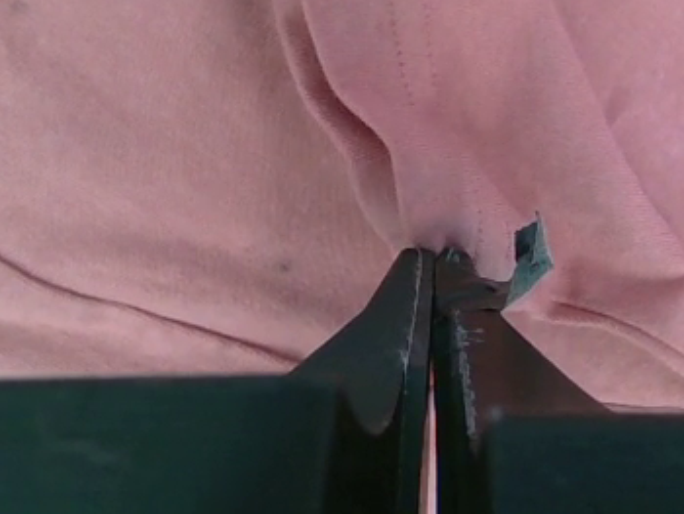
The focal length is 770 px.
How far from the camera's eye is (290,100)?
5.92 inches

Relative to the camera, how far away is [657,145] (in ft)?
0.505

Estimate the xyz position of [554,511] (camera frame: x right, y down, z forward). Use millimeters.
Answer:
(9, 10, 32)

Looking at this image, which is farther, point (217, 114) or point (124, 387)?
point (217, 114)

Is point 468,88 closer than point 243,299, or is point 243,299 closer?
point 468,88

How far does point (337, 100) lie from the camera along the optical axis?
144mm

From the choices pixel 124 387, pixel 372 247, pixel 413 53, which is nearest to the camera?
pixel 124 387

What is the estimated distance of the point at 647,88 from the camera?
0.150 m

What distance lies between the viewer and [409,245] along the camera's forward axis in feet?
0.493

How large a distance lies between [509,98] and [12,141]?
9.5 cm

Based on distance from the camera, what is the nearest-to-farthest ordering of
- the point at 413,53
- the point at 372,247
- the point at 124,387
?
the point at 124,387 < the point at 413,53 < the point at 372,247

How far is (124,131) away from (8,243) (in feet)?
0.108

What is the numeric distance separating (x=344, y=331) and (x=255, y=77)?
65mm

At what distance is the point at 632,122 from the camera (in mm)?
152

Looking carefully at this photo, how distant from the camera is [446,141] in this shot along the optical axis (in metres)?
0.146

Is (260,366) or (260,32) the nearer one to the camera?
(260,32)

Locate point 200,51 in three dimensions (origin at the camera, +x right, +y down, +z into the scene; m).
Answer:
(-0.027, -0.039, 0.147)

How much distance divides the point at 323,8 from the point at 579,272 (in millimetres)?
77

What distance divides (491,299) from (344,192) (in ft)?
0.160

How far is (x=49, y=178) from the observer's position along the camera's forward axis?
0.509ft

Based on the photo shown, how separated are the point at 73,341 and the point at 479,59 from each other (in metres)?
0.102

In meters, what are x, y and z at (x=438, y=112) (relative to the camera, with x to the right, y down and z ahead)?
(0.019, -0.028, 0.145)

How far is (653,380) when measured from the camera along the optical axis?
0.564 feet
